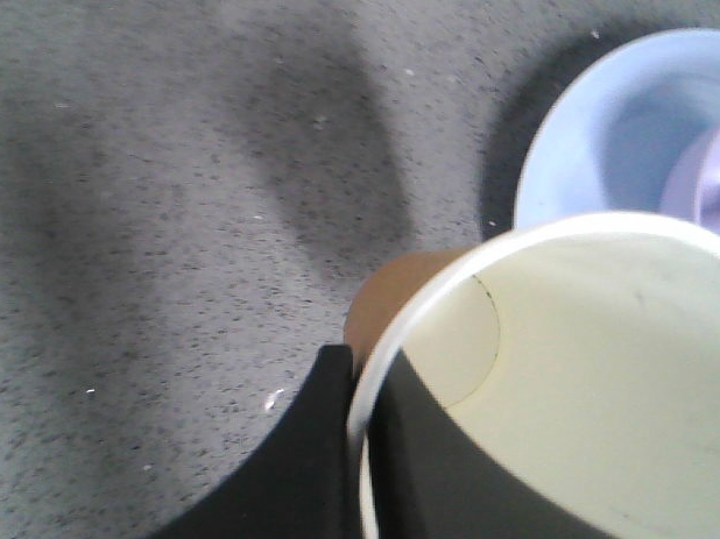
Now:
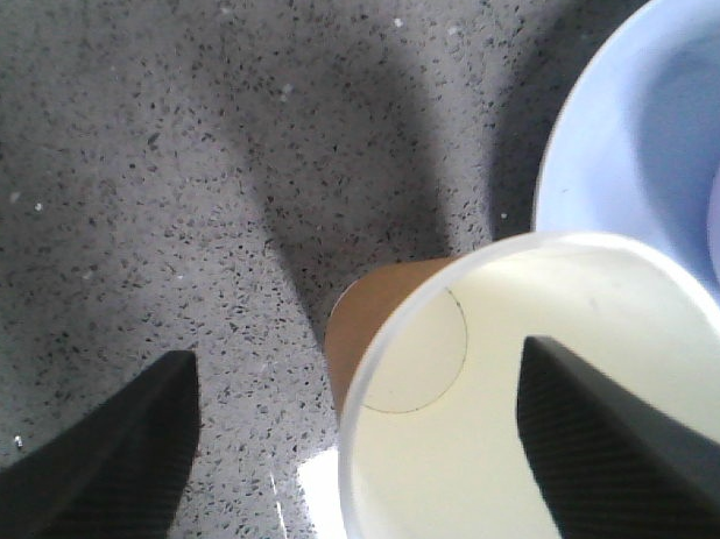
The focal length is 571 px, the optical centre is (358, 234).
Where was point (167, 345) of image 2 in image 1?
[216, 317]
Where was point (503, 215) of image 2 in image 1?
[492, 223]
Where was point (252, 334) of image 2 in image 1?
[284, 311]
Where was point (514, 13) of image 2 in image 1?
[500, 66]
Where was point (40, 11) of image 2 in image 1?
[135, 53]
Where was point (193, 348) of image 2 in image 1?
[237, 321]
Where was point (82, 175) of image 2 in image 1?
[158, 178]
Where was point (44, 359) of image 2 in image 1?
[118, 322]
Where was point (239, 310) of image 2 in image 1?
[275, 291]
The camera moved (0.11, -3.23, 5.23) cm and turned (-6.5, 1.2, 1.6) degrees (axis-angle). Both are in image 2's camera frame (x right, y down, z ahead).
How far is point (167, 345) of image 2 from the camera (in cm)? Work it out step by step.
Same point in image 1: (216, 317)
Lens distortion: small
With the camera's turn undone = (216, 317) rotated by (6.5, -1.2, -1.6) degrees = (206, 256)
Shift in y = 256 − 345 = -89 px
Pixels from centre = 256 − 234 = 22 px
Depth = (focal length × move down − pixels from centre × move ahead) / shift = (571 × (-3.23) − 22 × 5.23) / (-89) = (-1844.33 − 115.06) / (-89) = -1959.39 / (-89) = 22.0 cm
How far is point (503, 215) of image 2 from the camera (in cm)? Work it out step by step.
Same point in image 1: (492, 223)
Lens distortion: small
With the camera's turn undone = (492, 223) rotated by (6.5, -1.2, -1.6) degrees = (479, 154)
Shift in y = 154 − 215 = -61 px
Pixels from centre = 154 − 234 = -80 px
Depth = (focal length × move down − pixels from centre × move ahead) / shift = (571 × (-3.23) − (-80) × 5.23) / (-61) = (-1844.33 − (-418.4)) / (-61) = -1425.93 / (-61) = 23.4 cm
